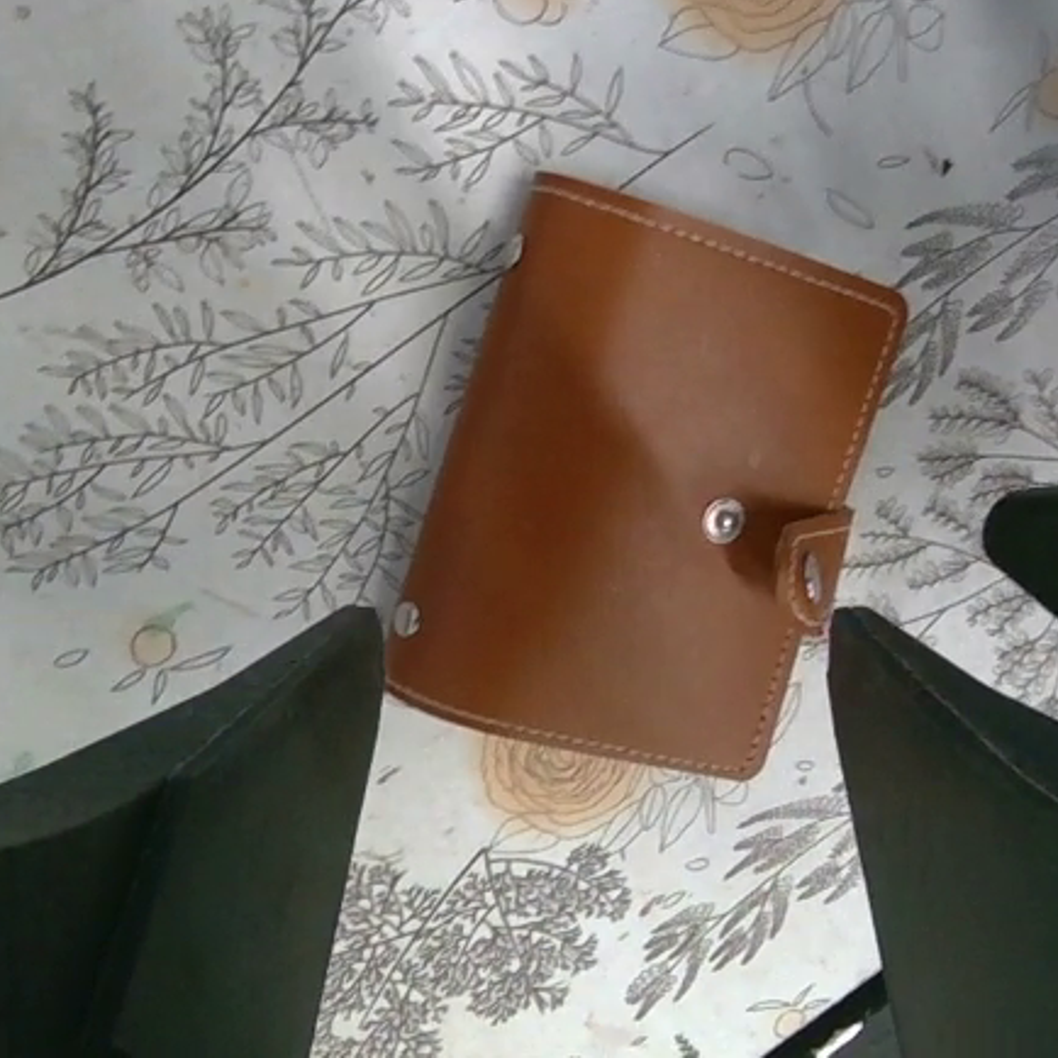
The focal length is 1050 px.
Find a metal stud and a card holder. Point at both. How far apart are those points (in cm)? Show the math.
Metal stud: at (722, 515), depth ≈ 20.3 cm
Card holder: at (622, 576), depth ≈ 20.1 cm
Difference in the image plane ≈ 2.2 cm
Depth difference = 20.3 - 20.1 = 0.2 cm
Distance = √(difference in the image plane² + depth difference²) = √(2.2² + 0.2²) = 2.2 cm
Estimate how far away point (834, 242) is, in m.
0.221
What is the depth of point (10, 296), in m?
0.180
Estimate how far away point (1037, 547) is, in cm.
17.6
